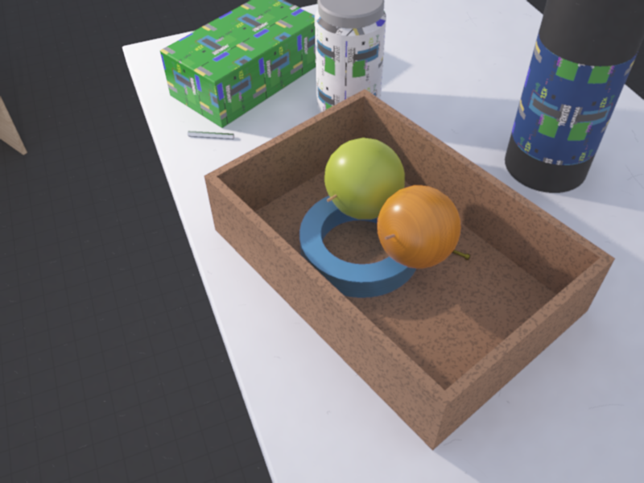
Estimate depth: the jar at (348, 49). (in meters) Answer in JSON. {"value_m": 0.671}
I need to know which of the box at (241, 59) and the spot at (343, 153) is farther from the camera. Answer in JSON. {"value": "box at (241, 59)"}
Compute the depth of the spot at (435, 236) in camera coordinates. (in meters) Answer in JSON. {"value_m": 0.530}
